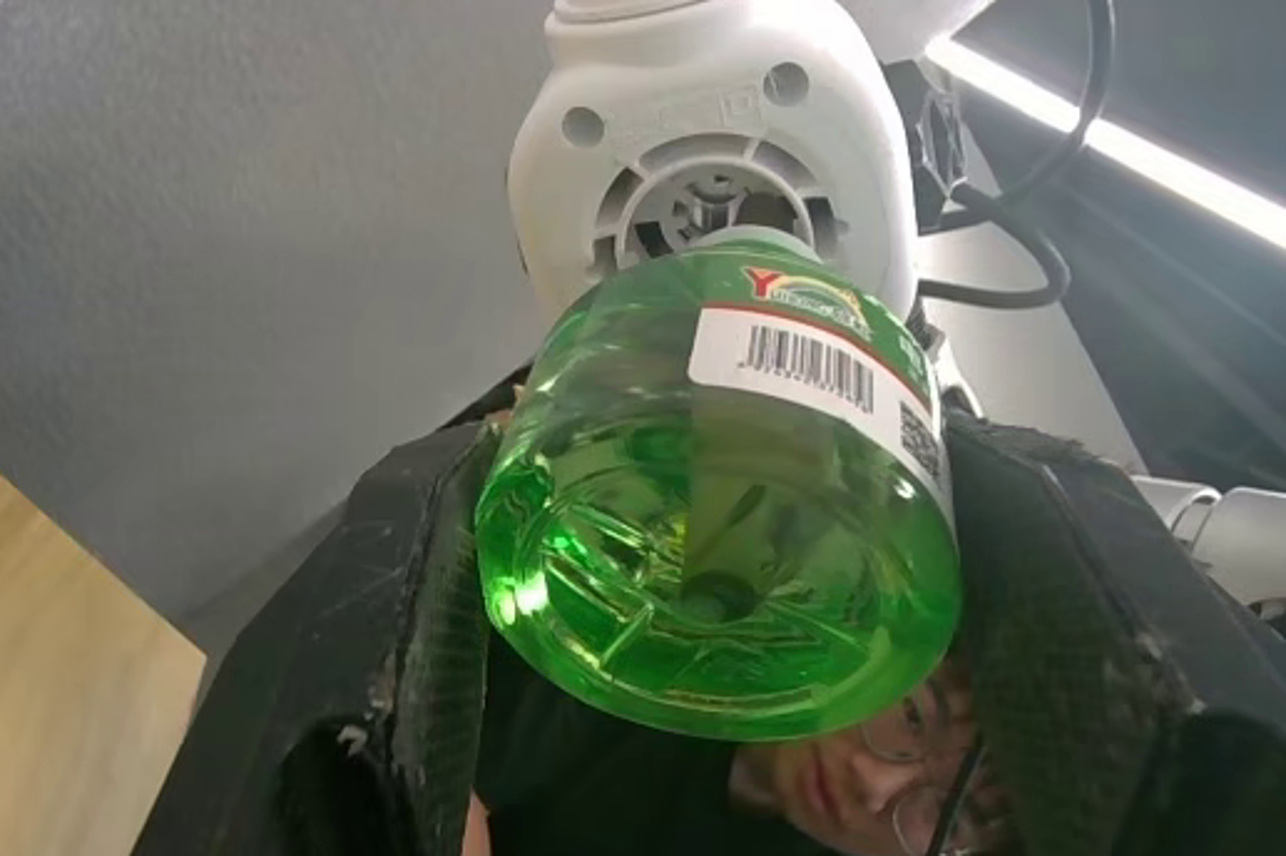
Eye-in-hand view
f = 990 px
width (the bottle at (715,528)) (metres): 0.040
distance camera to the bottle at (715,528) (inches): 3.3
